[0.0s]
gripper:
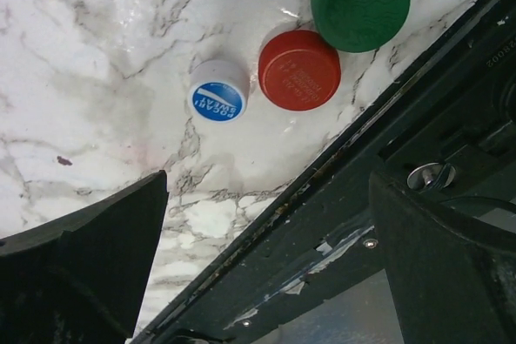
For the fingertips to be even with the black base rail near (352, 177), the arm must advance 4.9 centimeters.
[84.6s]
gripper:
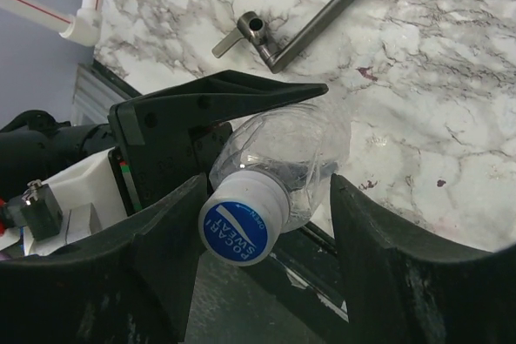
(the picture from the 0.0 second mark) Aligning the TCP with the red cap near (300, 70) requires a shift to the right.
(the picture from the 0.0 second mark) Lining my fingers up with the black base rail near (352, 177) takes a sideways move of 5.5 centimeters right.
